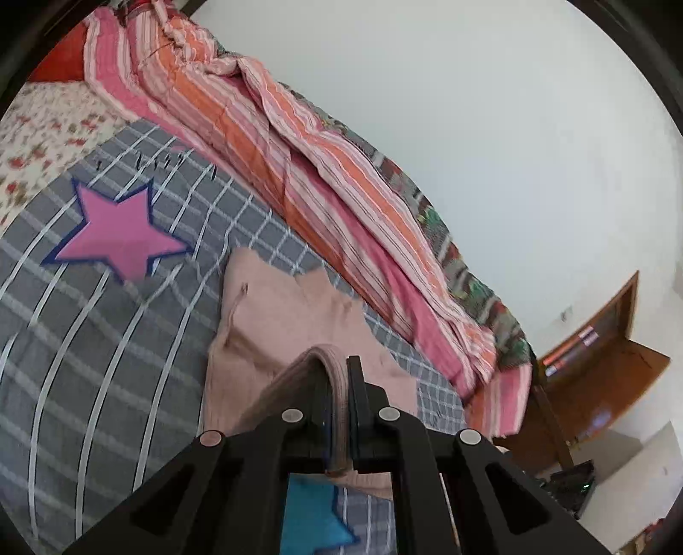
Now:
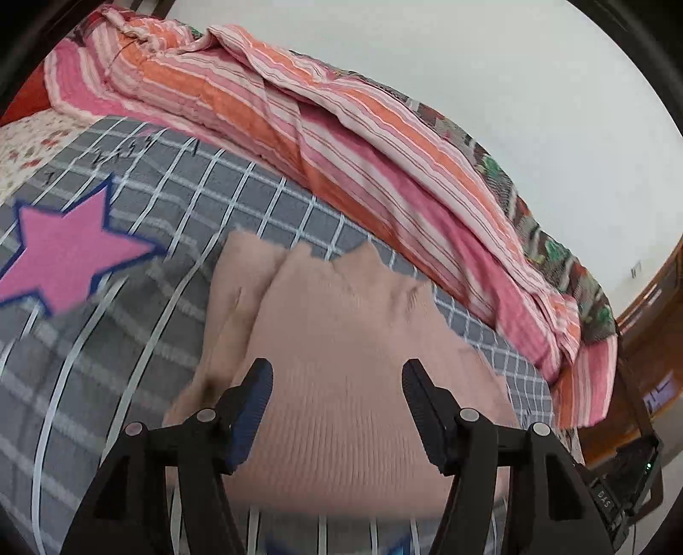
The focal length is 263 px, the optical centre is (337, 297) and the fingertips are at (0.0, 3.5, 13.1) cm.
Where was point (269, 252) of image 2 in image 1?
[261, 265]
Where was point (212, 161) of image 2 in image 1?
[224, 187]
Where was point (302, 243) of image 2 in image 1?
[276, 260]
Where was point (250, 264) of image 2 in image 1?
[248, 271]
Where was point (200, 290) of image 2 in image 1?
[216, 283]
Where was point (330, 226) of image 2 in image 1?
[296, 250]
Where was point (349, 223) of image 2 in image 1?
[310, 250]
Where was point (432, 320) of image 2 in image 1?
[360, 329]
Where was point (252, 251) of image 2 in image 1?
[250, 263]
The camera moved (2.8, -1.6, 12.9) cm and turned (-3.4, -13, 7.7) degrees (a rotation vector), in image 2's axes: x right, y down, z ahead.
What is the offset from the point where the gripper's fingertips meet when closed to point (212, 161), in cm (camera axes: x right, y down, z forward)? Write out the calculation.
In image 1: (224, 187)
Lens distortion: noticeable, but triangulation still works here
Without the rotation = (224, 187) rotated by (3.4, 13, -7.7) degrees = (274, 189)
Disparity in x = 274 − 212 = 62 px
Pixels from centre = 274 − 337 = -63 px
Depth = (focal length × move right − pixels from centre × move ahead) ÷ disparity = (263 × 2.8 − (-63) × 12.9) ÷ 62 = (736.4 − (-812.7)) ÷ 62 = 1549.1 ÷ 62 = 25.0 cm
Right of the camera ≈ -14.6 cm
Down from the camera ≈ -15.8 cm
Offset = (right, down, depth) − fingertips = (-14.6, -15.8, 25.0) − (0.0, 3.5, 13.1) = (-14.6, -19.3, 11.9) cm
Between the fingers? no
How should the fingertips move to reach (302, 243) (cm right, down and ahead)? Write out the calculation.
In image 1: (276, 260)
Lens distortion: small
Without the rotation = (276, 260) rotated by (3.4, 13, -7.7) degrees = (331, 250)
Disparity in x = 331 − 302 = 29 px
Pixels from centre = 331 − 337 = -6 px
Depth = (focal length × move right − pixels from centre × move ahead) ÷ disparity = (263 × 2.8 − (-6) × 12.9) ÷ 29 = (736.4 − (-77.4)) ÷ 29 = 813.8 ÷ 29 = 28.1 cm
Right of the camera ≈ -3.9 cm
Down from the camera ≈ -5.8 cm
Offset = (right, down, depth) − fingertips = (-3.9, -5.8, 28.1) − (0.0, 3.5, 13.1) = (-3.9, -9.3, 15.0) cm
Between the fingers? no
